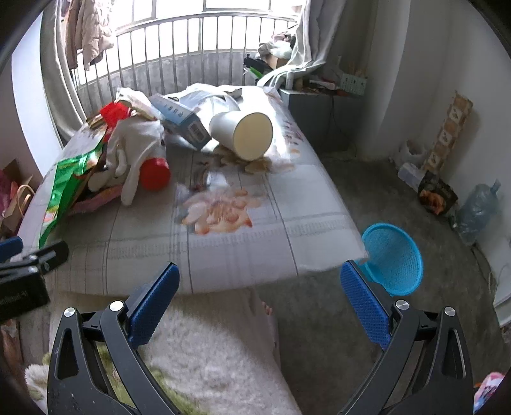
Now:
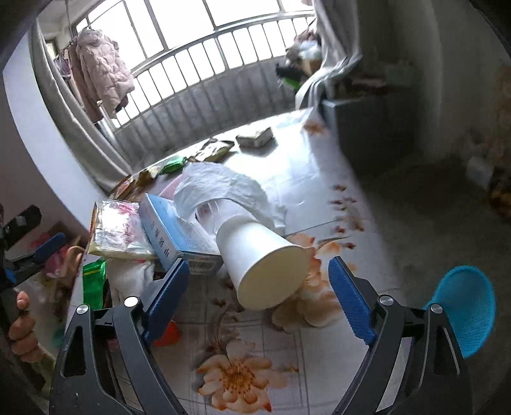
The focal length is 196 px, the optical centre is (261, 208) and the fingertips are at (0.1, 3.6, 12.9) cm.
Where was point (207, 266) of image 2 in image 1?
[200, 136]
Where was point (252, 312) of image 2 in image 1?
[230, 167]
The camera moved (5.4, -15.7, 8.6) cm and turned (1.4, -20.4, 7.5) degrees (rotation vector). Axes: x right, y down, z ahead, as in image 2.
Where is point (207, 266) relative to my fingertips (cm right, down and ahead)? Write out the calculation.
In image 1: (200, 136)
Lens distortion: too large to triangulate
Depth by eye ≈ 20.3 cm
Right of the camera ≈ -6.0 cm
Down from the camera ≈ 6.3 cm
Offset = (right, down, depth) - fingertips = (-6.0, 6.3, 20.3) - (0.1, 3.6, 12.9) = (-6.1, 2.7, 7.4) cm
Is that point where the fingertips would close? no
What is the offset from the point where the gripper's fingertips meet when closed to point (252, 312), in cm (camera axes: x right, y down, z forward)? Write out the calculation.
In image 1: (230, 167)
Lens distortion: too large to triangulate
Depth by eye ≈ 17.7 cm
Right of the camera ≈ -0.9 cm
Down from the camera ≈ 10.4 cm
Offset = (right, down, depth) - fingertips = (-0.9, 10.4, 17.7) - (0.1, 3.6, 12.9) = (-1.0, 6.8, 4.8) cm
Is that point where the fingertips would close? no
